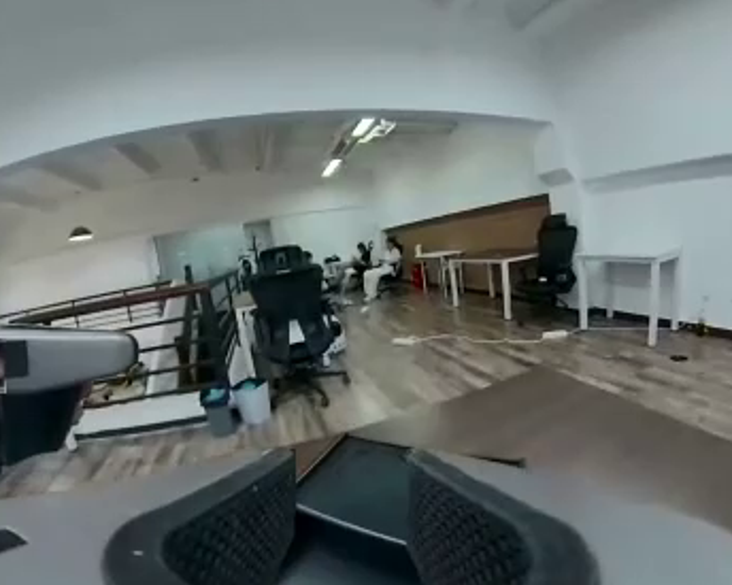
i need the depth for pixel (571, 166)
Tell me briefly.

Relative to the camera, pixel (571, 166) sits at a depth of 305 cm.

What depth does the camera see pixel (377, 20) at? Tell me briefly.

Pixel (377, 20) has a depth from the camera of 234 cm.

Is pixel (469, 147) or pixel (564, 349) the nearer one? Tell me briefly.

Of pixel (564, 349) and pixel (469, 147), the one nearer the lens is pixel (564, 349).

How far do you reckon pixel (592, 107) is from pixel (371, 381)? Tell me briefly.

The distance from pixel (592, 107) to pixel (371, 381) is 347 cm.

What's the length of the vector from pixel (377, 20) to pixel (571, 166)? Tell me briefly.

distance from pixel (377, 20) to pixel (571, 166) is roughly 244 cm

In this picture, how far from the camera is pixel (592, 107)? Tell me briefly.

Along the camera's viewing axis, pixel (592, 107) is 266 cm out.

